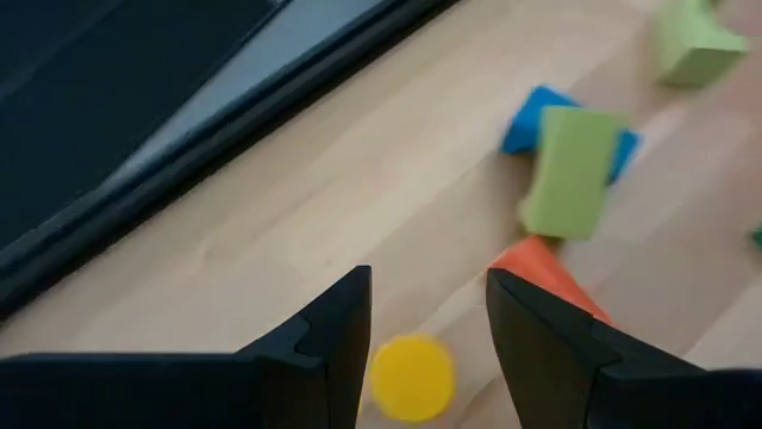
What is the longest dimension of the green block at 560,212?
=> 5.9 cm
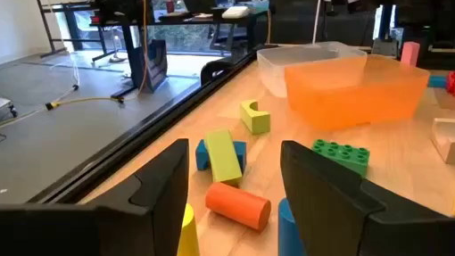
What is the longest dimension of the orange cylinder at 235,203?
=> 6.3 cm
